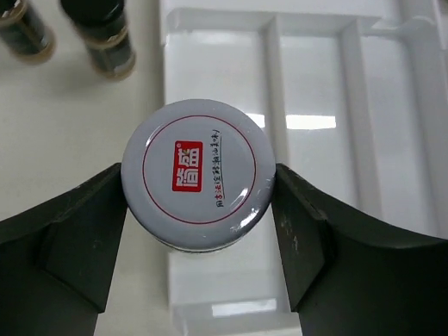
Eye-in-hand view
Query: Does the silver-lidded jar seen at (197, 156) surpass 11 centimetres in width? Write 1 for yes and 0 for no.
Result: 0
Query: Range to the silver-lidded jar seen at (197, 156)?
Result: 136 millimetres
